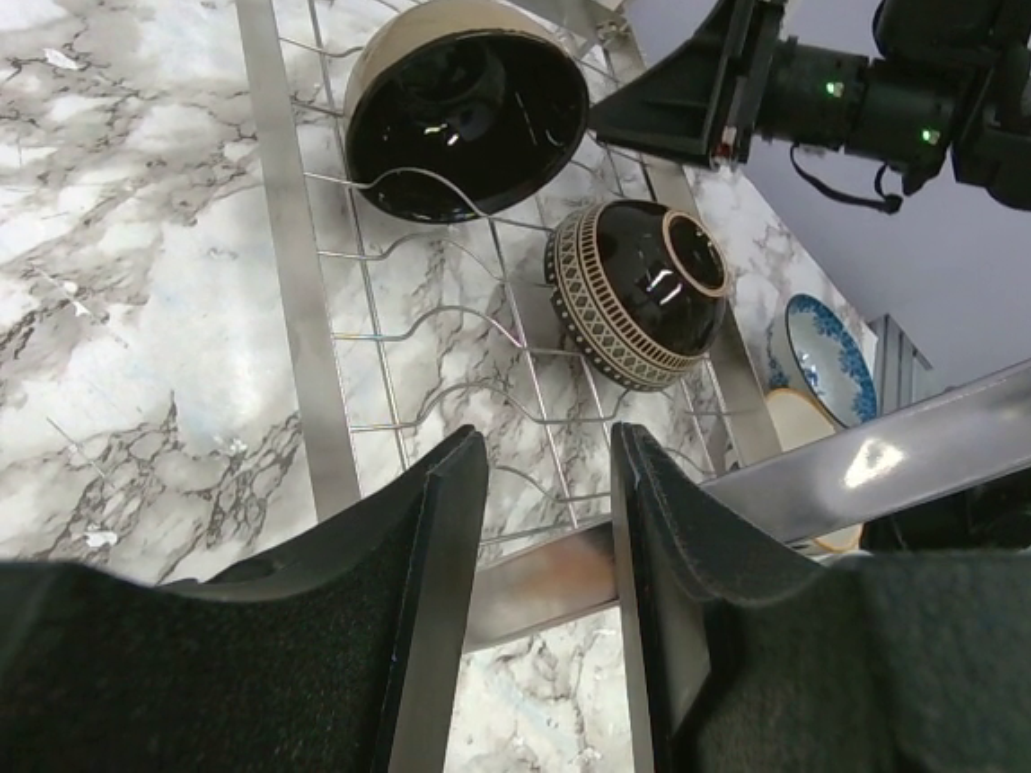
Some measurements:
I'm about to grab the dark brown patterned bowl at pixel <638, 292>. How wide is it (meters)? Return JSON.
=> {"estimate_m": 0.092}
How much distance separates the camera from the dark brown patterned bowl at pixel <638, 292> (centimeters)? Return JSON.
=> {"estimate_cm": 35.2}
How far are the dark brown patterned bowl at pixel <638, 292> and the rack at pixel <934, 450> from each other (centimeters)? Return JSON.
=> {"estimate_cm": 22.9}
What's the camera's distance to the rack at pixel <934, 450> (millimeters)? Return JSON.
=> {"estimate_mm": 131}
